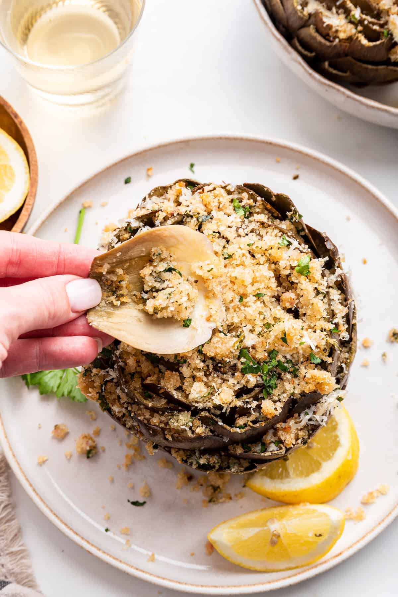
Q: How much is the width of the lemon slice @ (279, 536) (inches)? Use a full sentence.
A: To grasp the lemon slice @ (279, 536), the gripper must open about 1 inch.
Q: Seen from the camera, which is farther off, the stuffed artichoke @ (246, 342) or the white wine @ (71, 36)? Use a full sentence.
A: Of the stuffed artichoke @ (246, 342) and the white wine @ (71, 36), the more distant from the viewpoint is the white wine.
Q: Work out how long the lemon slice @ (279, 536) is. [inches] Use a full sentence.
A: The span of the lemon slice @ (279, 536) along its longest direction is 2 inches.
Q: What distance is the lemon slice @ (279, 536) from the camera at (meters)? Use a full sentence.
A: The range from the camera to the lemon slice @ (279, 536) is 0.41 meters.
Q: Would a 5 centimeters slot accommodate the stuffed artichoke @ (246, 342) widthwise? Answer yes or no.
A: No.
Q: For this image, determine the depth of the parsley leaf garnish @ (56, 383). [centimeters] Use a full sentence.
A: Looking through the camera, the parsley leaf garnish @ (56, 383) is about 43 centimeters away.
